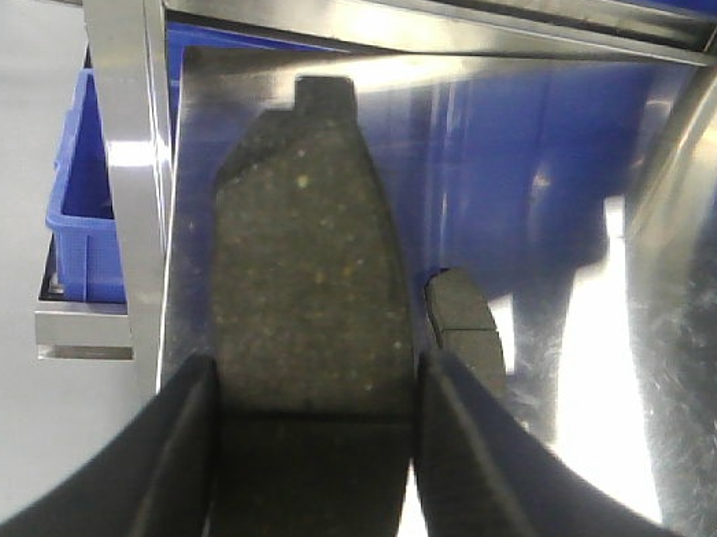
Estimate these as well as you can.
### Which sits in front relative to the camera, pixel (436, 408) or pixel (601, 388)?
Pixel (436, 408).

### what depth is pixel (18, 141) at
1675 mm.

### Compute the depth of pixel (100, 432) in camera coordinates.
1169 mm.

